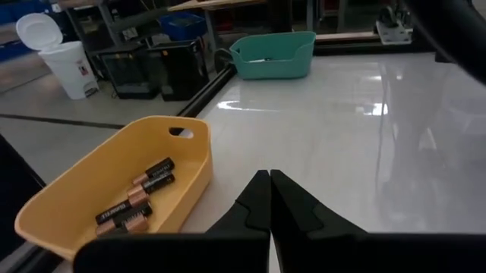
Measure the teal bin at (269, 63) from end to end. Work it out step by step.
True size ≈ 14.4 cm
Edges: (233, 59), (312, 53)
Size in pixels = sqrt((312 - 233)^2 + (59 - 53)^2) = 79 px
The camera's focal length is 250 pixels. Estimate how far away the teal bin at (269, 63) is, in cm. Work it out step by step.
Depth = focal length * true size / size in pixels = 250 * 14.4 / 79 = 45.6 cm
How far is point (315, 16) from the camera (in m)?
2.846
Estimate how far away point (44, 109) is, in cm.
287.8
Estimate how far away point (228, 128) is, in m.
0.345
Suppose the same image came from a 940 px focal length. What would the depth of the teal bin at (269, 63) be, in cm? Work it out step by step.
Depth = focal length * true size / size in pixels = 940 * 14.4 / 79 = 171.3 cm
